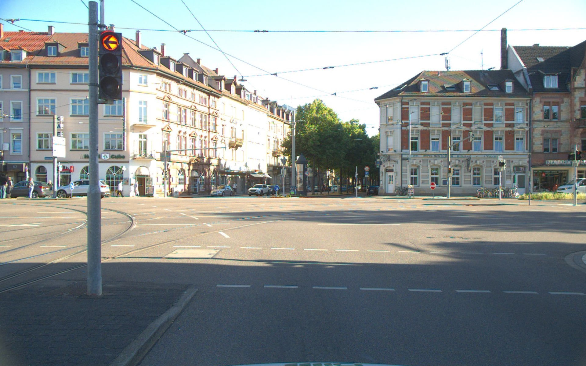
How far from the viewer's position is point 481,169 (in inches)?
2297

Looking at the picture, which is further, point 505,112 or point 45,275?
point 505,112

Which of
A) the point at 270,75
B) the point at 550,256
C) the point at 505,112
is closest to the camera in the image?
the point at 550,256

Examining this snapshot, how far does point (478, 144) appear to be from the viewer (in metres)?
58.7

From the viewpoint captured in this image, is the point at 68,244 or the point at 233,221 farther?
the point at 233,221

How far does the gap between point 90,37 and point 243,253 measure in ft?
16.6

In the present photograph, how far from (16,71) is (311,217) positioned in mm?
51751

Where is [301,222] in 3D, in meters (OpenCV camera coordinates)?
(0.13, 1.41, 17.12)

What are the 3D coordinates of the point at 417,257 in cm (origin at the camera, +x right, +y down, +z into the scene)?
(243, 149, 998)

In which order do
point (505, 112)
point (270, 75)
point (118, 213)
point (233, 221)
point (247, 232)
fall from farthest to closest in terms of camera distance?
point (505, 112) → point (118, 213) → point (270, 75) → point (233, 221) → point (247, 232)

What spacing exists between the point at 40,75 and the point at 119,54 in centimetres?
5911

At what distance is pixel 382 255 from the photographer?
10.0 metres

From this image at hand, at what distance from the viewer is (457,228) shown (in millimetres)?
15741

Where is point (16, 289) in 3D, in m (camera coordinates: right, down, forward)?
(-3.82, 1.41, 6.67)

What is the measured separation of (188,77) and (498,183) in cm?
4412

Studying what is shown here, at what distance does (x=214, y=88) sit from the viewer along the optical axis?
76.6 metres

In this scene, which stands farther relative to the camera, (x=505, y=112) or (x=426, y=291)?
(x=505, y=112)

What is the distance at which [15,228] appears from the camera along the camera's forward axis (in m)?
14.6

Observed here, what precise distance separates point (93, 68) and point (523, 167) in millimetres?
59957

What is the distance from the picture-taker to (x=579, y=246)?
474 inches

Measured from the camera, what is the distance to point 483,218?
763 inches

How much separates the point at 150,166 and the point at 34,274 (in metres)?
52.8

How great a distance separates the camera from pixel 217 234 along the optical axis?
13.2 m
